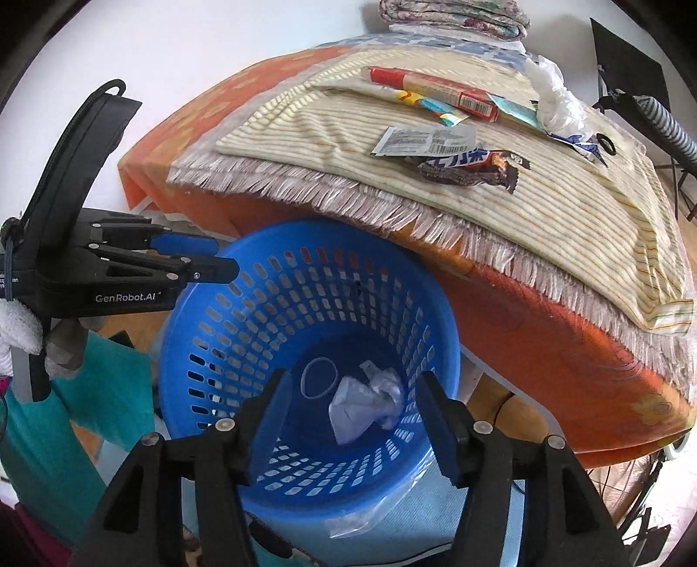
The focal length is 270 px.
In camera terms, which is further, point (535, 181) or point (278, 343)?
point (278, 343)

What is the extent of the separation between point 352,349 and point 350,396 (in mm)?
80

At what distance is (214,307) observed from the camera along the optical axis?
26.1cm

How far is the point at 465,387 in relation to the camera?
385 mm

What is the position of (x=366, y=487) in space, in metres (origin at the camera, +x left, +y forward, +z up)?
(-0.010, 0.144, -0.120)

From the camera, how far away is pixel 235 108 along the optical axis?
0.34 m

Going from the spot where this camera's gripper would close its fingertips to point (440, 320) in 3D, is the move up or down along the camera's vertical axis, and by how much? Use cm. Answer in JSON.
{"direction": "up", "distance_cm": 2.4}

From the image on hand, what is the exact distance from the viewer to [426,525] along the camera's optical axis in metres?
0.29

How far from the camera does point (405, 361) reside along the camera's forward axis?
33.9 cm

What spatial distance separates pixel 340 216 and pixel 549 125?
22.5 cm

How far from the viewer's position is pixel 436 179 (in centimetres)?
16.3

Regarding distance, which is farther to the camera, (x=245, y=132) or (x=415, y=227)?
(x=245, y=132)

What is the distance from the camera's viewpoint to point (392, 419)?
34.3cm

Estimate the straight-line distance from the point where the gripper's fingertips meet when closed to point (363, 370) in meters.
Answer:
0.28

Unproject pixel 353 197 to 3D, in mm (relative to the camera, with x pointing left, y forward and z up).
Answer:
(-2, 175, 73)

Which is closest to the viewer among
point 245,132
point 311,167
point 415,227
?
point 415,227

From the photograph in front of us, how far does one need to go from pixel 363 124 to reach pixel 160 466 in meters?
0.28

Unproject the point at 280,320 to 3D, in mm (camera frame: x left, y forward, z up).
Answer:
(97, 362, -24)

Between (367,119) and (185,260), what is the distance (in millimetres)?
206

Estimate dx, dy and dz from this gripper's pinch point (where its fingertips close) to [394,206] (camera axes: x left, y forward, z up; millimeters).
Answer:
(-28, 36, 99)

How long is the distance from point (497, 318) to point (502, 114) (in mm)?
195

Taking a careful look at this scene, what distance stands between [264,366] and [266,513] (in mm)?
256

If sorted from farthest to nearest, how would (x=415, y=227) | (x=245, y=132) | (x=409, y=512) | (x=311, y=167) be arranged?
(x=409, y=512) > (x=245, y=132) > (x=311, y=167) > (x=415, y=227)

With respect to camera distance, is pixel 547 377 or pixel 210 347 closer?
pixel 547 377

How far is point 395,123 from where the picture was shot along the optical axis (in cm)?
20.6

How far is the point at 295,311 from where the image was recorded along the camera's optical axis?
36.5 cm

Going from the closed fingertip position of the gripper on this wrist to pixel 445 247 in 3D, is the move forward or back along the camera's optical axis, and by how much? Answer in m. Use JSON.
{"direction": "forward", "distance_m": 0.021}
